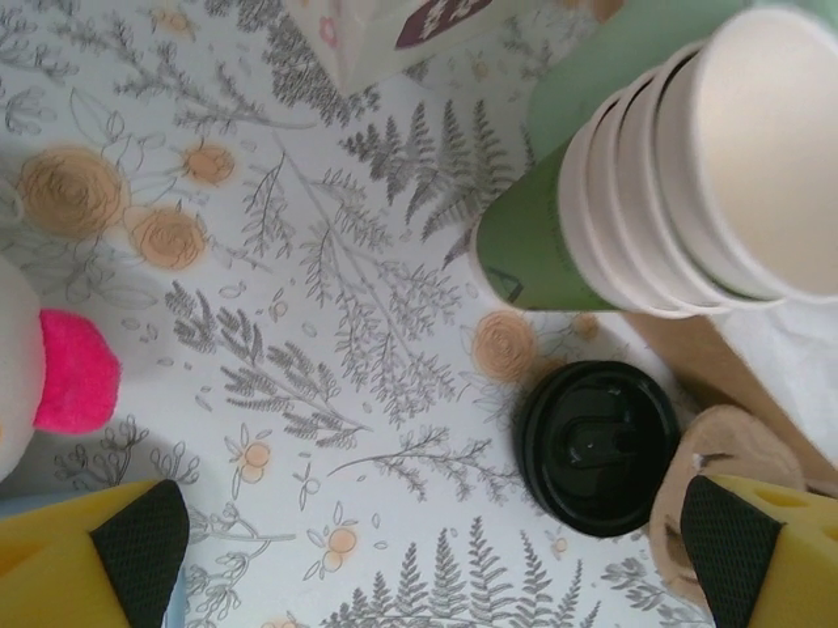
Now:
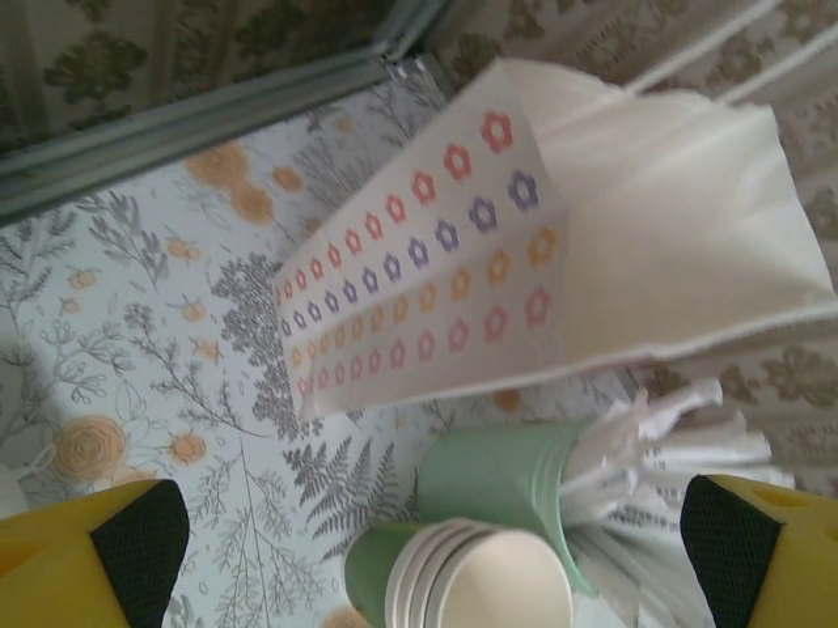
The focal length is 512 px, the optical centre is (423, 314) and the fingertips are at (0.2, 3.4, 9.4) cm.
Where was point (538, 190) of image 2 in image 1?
out of view
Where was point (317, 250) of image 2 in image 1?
out of view
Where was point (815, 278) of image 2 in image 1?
out of view
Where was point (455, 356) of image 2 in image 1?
out of view
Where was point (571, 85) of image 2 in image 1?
out of view
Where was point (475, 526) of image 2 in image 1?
[672, 57]
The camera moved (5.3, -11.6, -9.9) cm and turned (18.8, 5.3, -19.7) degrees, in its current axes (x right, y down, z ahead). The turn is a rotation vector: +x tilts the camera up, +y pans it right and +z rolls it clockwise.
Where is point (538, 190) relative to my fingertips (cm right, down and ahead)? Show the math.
Same point in image 1: out of view, so can't triangulate
Estimated depth ~ 17.4 cm
Right of the camera = (x - centre x) * depth / focal length = (538 - 423) * 17.4 / 512 = 3.9 cm
Down from the camera = (y - centre y) * depth / focal length = (190 - 314) * 17.4 / 512 = -4.2 cm
Offset = (right, down, depth) - fingertips = (3.9, -4.2, 17.4) - (0.2, 3.4, 9.4) = (3.7, -7.6, 8.0) cm
Is that point where the fingertips would close? no
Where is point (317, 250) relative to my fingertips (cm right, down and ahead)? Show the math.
Same point in image 1: out of view, so can't triangulate
Estimated depth ~ 31.0 cm
Right of the camera = (x - centre x) * depth / focal length = (317 - 423) * 31.0 / 512 = -6.4 cm
Down from the camera = (y - centre y) * depth / focal length = (250 - 314) * 31.0 / 512 = -3.9 cm
Offset = (right, down, depth) - fingertips = (-6.4, -3.9, 31.0) - (0.2, 3.4, 9.4) = (-6.6, -7.3, 21.6) cm
Is that point where the fingertips would close? no
